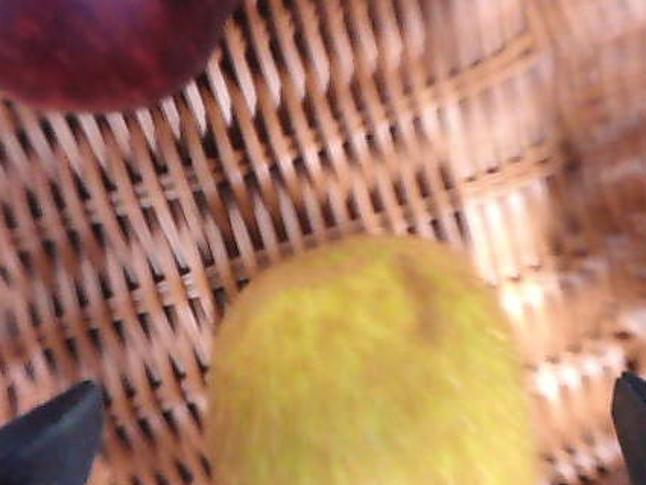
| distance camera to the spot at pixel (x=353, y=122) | 14 cm |
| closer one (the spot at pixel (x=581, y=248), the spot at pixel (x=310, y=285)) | the spot at pixel (x=310, y=285) |
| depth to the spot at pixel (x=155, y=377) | 15 cm |
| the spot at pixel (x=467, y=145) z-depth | 14 cm |
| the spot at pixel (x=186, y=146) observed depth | 14 cm |
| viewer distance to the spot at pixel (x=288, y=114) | 14 cm |
